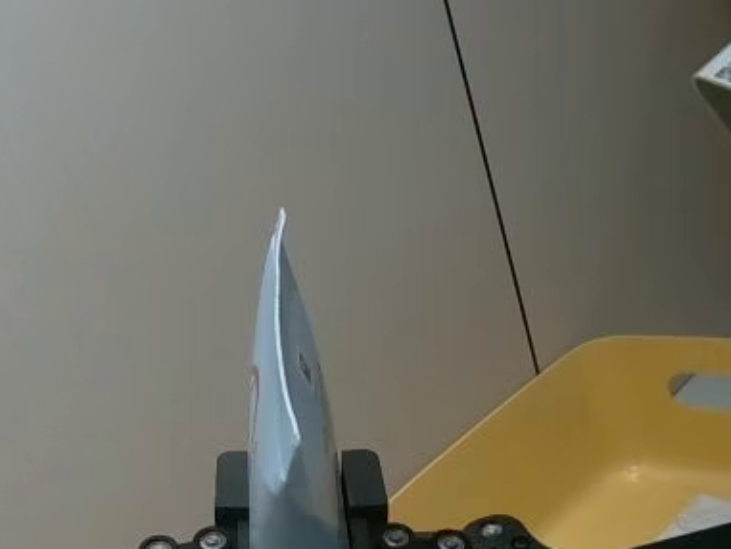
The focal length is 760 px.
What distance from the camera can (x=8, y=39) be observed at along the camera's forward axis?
1.086 feet

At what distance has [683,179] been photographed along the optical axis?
771 mm

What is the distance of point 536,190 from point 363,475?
47.9 cm

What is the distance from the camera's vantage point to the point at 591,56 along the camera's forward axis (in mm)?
660

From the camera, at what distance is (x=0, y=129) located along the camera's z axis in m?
0.328

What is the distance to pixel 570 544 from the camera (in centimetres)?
57.1

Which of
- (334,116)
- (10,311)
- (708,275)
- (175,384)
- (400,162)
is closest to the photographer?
(10,311)

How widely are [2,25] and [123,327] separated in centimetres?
14.9

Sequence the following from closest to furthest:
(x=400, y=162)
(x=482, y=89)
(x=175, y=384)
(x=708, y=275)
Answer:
(x=175, y=384)
(x=400, y=162)
(x=482, y=89)
(x=708, y=275)

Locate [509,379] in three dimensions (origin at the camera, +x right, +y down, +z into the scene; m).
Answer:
(0.109, 0.081, 0.590)

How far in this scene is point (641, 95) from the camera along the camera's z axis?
0.715 meters

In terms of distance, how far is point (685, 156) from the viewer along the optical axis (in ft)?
2.537

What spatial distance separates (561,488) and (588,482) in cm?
3.1

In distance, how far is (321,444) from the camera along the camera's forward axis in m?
0.152

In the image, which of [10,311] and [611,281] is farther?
[611,281]

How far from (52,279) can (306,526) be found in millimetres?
247

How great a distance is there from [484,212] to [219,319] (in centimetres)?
24.0

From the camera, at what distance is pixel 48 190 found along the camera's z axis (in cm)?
34.3

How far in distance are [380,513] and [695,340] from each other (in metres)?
0.507

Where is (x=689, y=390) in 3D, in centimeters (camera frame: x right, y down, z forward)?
(25.5, 9.3, 62.4)

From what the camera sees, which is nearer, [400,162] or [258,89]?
[258,89]

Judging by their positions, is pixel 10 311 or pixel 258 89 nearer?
pixel 10 311

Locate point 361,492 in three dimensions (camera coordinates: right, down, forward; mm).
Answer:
(-1, 46, 158)
